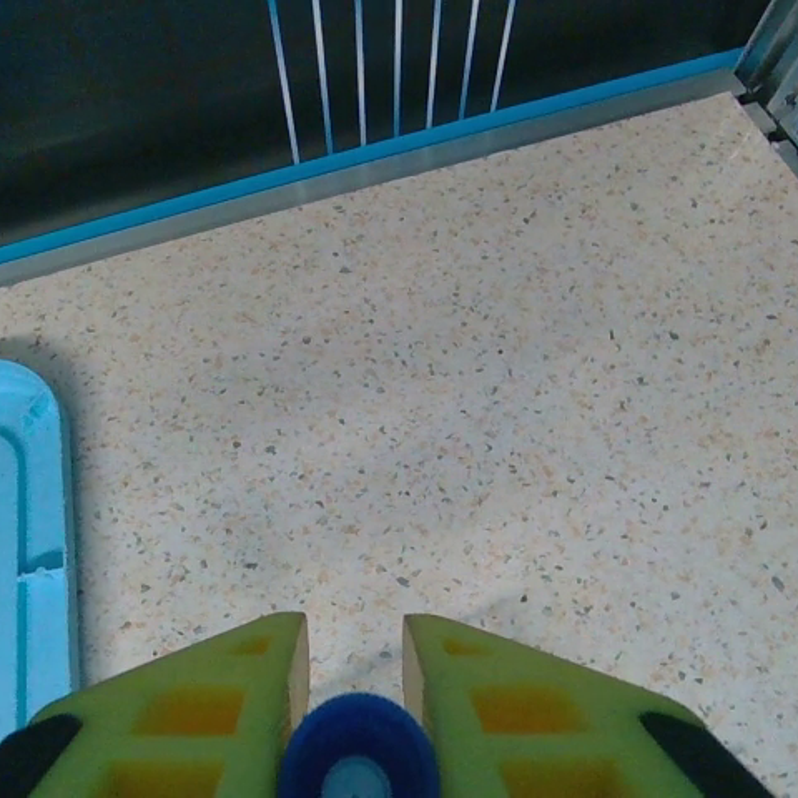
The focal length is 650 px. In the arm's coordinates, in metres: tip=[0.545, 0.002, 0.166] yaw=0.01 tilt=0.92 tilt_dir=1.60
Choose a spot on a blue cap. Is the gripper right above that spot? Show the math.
Blue cap: at (359, 750)
Where the gripper would land: (369, 696)
Error right in the picture ≈ 0.001 m
Error up in the picture ≈ -0.013 m
Picture right, in the arm's axes = (cos(yaw), sin(yaw)) = (cos(0.01), sin(0.01)) = (1.000, 0.010)
Picture up, in the arm's axes = (-sin(yaw), cos(yaw)) = (-0.010, 1.000)
Move = error right · picture right + error up · picture up = 0.001 · (1.000, 0.010) + (-0.013) · (-0.010, 1.000) = (0.001, -0.013) m
New position = tip + move = (0.545, 0.002) + (0.001, -0.013) = (0.546, -0.011) m
Length of the move = √(0.001² + (-0.013)²) = 0.013 m
Lined up (within 0.02 m)? 0.013 < 0.02, so yes
